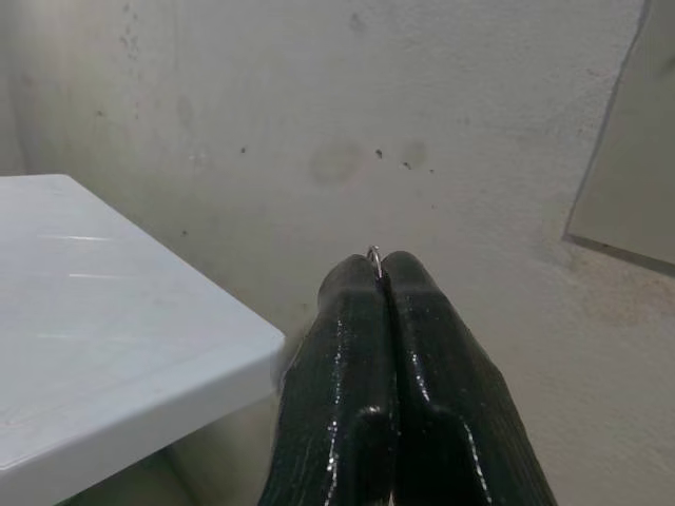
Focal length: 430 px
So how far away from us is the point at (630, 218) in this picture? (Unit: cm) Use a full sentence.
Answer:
The point at (630, 218) has a depth from the camera of 27.6 centimeters.
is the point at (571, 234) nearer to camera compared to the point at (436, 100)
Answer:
yes
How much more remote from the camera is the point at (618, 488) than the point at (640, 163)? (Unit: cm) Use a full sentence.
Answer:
Along the viewing axis, the point at (618, 488) lies beyond the point at (640, 163) by 5.0 centimeters.
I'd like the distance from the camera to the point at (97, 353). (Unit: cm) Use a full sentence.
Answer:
Along the camera's viewing axis, the point at (97, 353) is 33.4 centimeters out.
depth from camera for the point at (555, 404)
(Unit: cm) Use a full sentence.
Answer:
The camera is separated from the point at (555, 404) by 33.7 centimeters.
